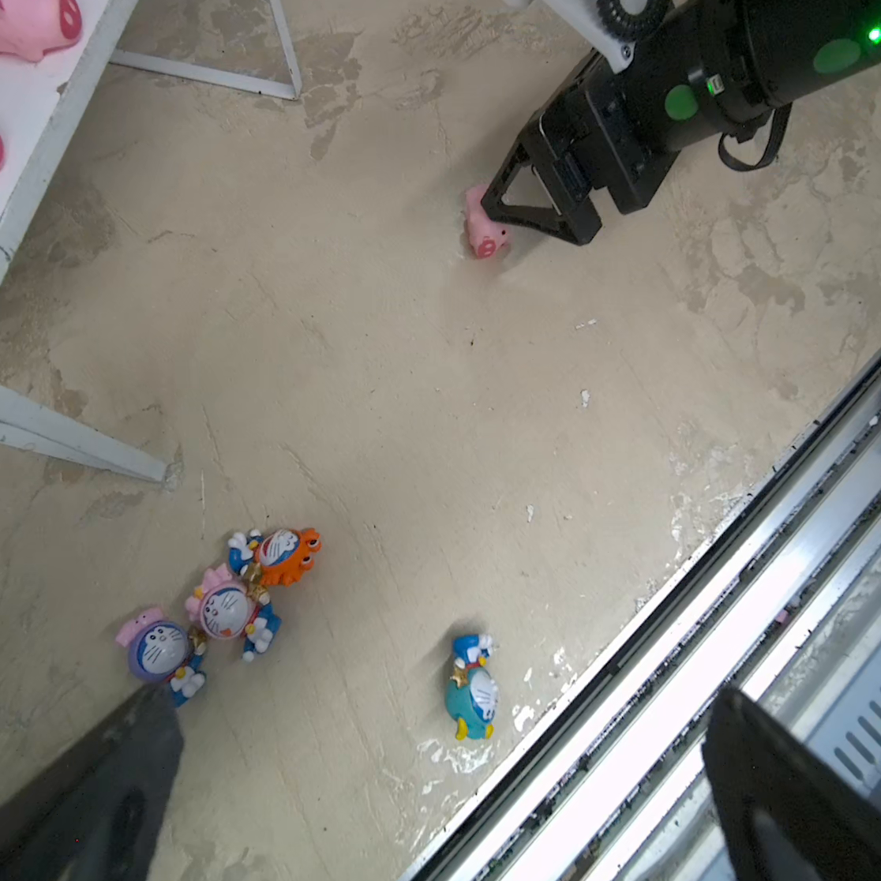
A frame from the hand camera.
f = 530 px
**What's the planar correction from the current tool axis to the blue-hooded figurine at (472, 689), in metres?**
Right: 0.016 metres, down: 0.157 metres.

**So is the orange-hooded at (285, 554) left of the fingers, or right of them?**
Left.

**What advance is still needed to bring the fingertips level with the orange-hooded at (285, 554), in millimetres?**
172 millimetres.

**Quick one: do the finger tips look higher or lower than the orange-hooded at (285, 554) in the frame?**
Lower.

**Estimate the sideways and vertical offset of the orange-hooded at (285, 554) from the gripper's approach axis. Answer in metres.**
Left: 0.087 metres, down: 0.109 metres.

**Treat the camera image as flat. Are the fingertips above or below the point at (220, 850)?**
Above.

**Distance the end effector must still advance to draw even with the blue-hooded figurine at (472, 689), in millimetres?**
128 millimetres.

